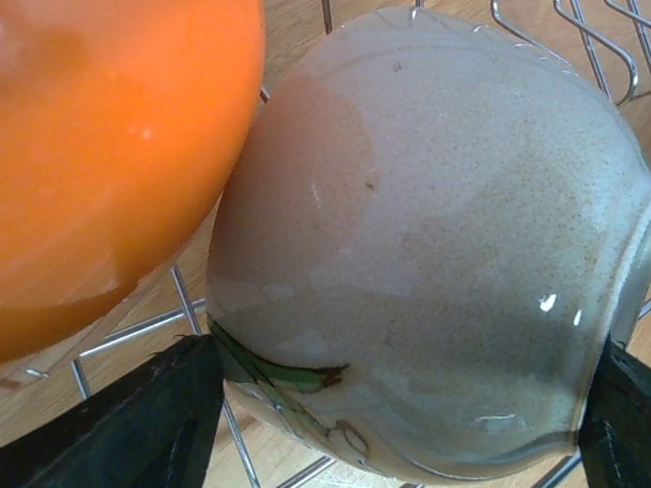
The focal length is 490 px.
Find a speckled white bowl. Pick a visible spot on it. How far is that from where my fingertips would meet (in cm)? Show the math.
Where the fingertips would meet: at (394, 365), depth ≈ 9.5 cm
Speckled white bowl: at (432, 235), depth ≈ 7.6 cm
Ahead = object depth - fingertip depth = 7.6 - 9.5 = -1.9 cm
Right of the fingertips ≈ 0.6 cm
Down from the fingertips ≈ -2.7 cm
Distance = sqrt(ahead^2 + right^2 + down^2) = sqrt((-1.9)^2 + 0.6^2 + (-2.7)^2) = 3.4 cm
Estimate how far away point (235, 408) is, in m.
0.164
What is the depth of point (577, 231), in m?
0.080
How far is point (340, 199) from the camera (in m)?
0.079
